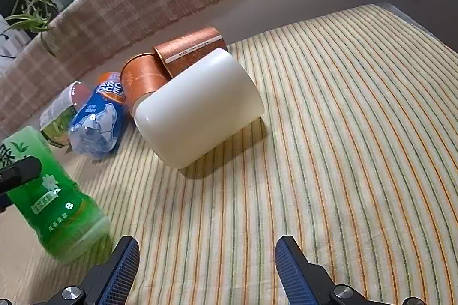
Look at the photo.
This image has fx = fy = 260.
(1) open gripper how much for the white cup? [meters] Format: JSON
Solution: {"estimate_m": 0.066}
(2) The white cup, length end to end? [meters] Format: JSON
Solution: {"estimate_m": 0.093}
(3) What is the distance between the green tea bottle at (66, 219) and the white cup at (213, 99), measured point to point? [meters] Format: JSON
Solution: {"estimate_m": 0.149}
